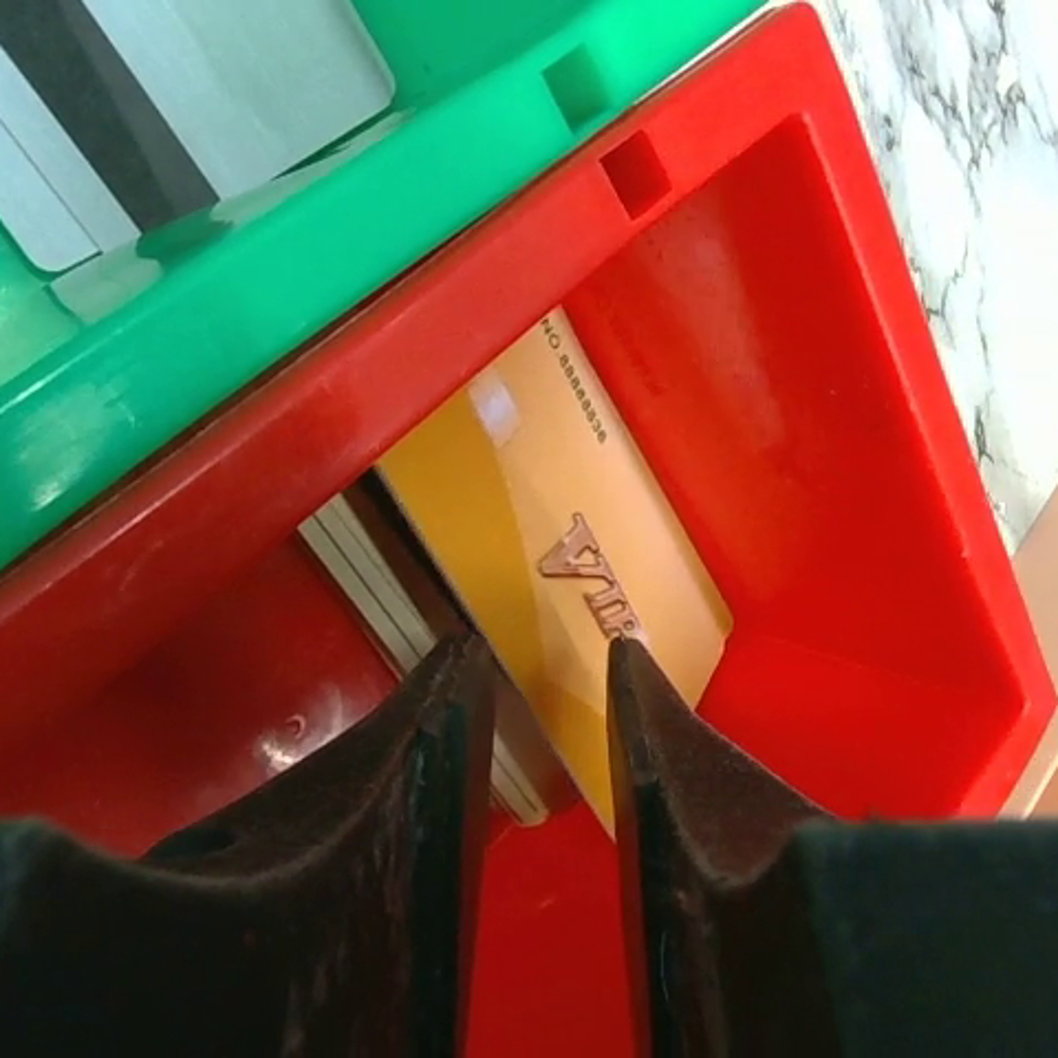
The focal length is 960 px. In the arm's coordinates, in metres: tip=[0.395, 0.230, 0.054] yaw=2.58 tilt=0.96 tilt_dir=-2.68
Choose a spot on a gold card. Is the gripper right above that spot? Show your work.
Gold card: pixel (519, 479)
Where the gripper would land: (497, 640)
Offset right in the image: about 0.005 m
Offset up in the image: about 0.027 m
Image right, in the arm's axes = (cos(yaw), sin(yaw)) = (cos(2.58), sin(2.58)) = (-0.846, 0.533)
Image up, in the arm's axes = (-sin(yaw), cos(yaw)) = (-0.533, -0.846)
Move = offset right * image right + offset up * image up = 0.005 * (-0.846, 0.533) + 0.027 * (-0.533, -0.846) = (-0.019, -0.020) m
Goal = tip + move = (0.395, 0.230) + (-0.019, -0.020) = (0.376, 0.210) m
Distance to move = sqrt((-0.019)^2 + (-0.020)^2) = 0.028 m
Lined up (within 0.02 m)? 0.028 >= 0.02, so no
